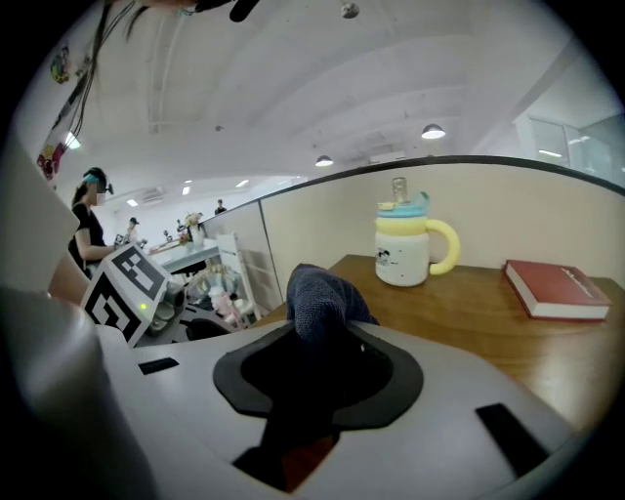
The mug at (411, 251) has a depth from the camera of 0.246m.
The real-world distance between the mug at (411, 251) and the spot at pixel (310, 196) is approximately 0.408m.
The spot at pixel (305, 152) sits 4.534m from the camera.
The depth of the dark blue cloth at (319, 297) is 0.091m.
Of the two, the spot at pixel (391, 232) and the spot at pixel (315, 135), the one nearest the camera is the spot at pixel (391, 232).
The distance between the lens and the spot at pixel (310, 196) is 0.535m.
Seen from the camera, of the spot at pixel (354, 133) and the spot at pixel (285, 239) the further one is the spot at pixel (354, 133).
